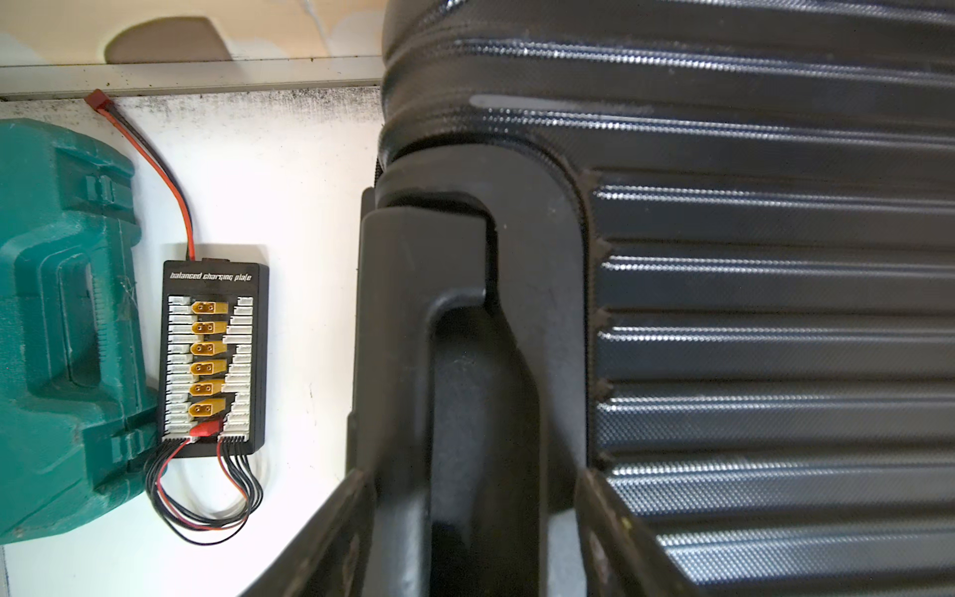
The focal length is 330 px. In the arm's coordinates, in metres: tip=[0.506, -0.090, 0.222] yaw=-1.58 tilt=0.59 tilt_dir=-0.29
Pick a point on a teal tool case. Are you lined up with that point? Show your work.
Teal tool case: at (91, 446)
Spot straight below the gripper: (476, 485)
Gap right in the picture ≈ -0.217 m
Gap up in the picture ≈ -0.027 m (as if seen from straight overhead; perspective puts the point's pixel above the landing spot)
Picture right, in the arm's axes = (cos(yaw), sin(yaw)) = (cos(-1.58), sin(-1.58)) = (-0.009, -1.000)
Picture up, in the arm's axes = (-sin(yaw), cos(yaw)) = (1.000, -0.009)
Move = gap right × picture right + gap up × picture up = -0.217 × (-0.009, -1.000) + (-0.027) × (1.000, -0.009) = (-0.025, 0.217) m
Goal = tip + move = (0.506, -0.090) + (-0.025, 0.217) = (0.481, 0.127) m
Length of the move = √((-0.025)² + 0.217²) = 0.218 m
Lined up (within 0.02 m)? 0.218 ≥ 0.02, so no
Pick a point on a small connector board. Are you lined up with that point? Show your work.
Small connector board: at (214, 291)
Spot straight below the gripper: (476, 485)
Gap right in the picture ≈ -0.168 m
Gap up in the picture ≈ 0.068 m
Picture right, in the arm's axes = (cos(yaw), sin(yaw)) = (cos(-1.58), sin(-1.58)) = (-0.009, -1.000)
Picture up, in the arm's axes = (-sin(yaw), cos(yaw)) = (1.000, -0.009)
Move = gap right × picture right + gap up × picture up = -0.168 × (-0.009, -1.000) + 0.068 × (1.000, -0.009) = (0.070, 0.167) m
Goal = tip + move = (0.506, -0.090) + (0.070, 0.167) = (0.576, 0.077) m
Length of the move = √(0.070² + 0.167²) = 0.181 m
Lined up (within 0.02 m)? 0.181 ≥ 0.02, so no
